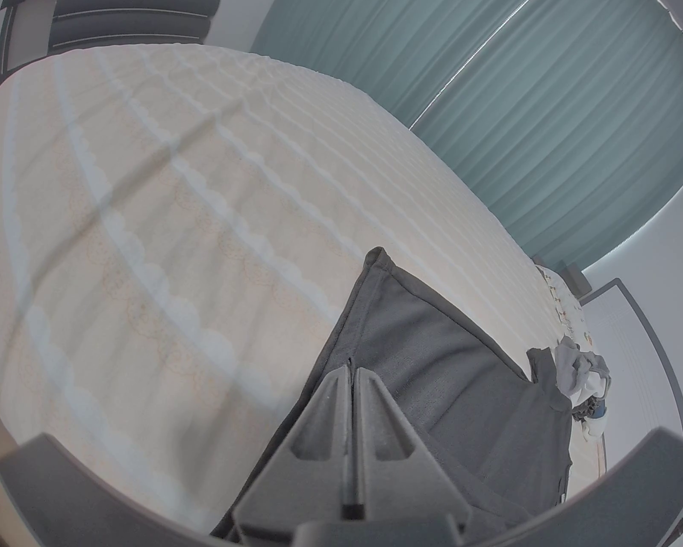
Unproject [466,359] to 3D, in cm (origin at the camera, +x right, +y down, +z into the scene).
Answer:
(14.3, 10.2, 22.5)

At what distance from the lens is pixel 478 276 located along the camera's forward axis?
38.7 centimetres

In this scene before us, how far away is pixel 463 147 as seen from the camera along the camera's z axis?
47.43 inches

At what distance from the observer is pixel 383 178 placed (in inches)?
14.65

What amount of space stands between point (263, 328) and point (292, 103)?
1.436ft

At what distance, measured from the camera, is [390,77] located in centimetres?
116.0

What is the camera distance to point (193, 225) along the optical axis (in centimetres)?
14.4

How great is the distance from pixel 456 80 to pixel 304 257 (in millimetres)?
1644

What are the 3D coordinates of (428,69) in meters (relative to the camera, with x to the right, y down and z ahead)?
(0.557, -1.323, 1.033)

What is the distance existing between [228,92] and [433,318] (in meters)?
0.44

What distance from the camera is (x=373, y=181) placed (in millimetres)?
344

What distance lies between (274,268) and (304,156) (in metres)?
0.19

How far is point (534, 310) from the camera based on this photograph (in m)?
0.55

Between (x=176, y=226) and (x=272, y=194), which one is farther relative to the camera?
(x=272, y=194)

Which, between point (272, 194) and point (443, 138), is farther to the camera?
point (443, 138)

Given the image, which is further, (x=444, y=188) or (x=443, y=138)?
(x=443, y=138)

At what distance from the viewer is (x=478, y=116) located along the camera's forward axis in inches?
41.80

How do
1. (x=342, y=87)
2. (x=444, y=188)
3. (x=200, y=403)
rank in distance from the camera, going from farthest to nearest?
(x=342, y=87) → (x=444, y=188) → (x=200, y=403)

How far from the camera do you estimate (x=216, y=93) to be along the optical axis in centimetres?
24.3

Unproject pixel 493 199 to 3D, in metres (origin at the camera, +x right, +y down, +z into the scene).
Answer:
(1.055, -0.503, 1.285)

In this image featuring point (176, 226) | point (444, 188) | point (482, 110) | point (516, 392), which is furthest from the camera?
point (482, 110)

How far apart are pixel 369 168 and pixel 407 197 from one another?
0.09m

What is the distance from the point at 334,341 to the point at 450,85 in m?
1.68
